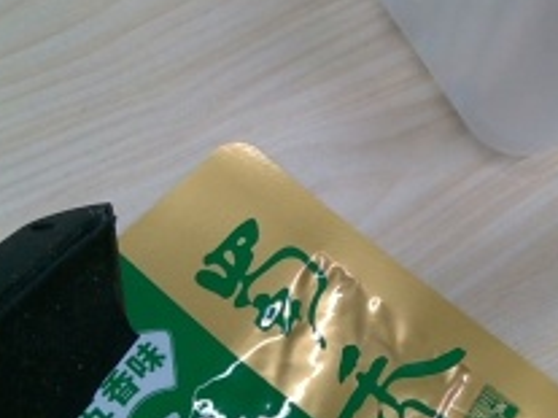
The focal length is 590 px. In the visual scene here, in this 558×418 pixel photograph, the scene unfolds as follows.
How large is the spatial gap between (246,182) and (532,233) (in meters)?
0.104

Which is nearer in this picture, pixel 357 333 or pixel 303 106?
pixel 357 333

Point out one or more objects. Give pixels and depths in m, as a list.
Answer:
- box wall (543, 25): 0.147 m

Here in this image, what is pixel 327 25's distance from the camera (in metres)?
0.243

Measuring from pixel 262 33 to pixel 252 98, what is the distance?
0.103 feet

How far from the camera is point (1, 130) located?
0.223 meters

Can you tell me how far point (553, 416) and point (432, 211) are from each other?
80 mm

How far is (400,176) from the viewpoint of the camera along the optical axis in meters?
0.214

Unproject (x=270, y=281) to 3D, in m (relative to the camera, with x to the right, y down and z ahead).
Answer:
(-0.002, 0.024, 0.194)

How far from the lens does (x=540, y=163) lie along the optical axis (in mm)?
215

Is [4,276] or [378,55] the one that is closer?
[4,276]

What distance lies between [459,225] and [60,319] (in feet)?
0.512

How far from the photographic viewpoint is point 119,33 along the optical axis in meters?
0.241

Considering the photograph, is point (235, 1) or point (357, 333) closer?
point (357, 333)

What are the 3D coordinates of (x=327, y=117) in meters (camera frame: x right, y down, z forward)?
(0.019, -0.035, 0.224)

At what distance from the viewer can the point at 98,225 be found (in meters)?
0.091

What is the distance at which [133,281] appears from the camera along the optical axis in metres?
0.191

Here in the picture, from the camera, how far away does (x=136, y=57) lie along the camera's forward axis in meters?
0.236
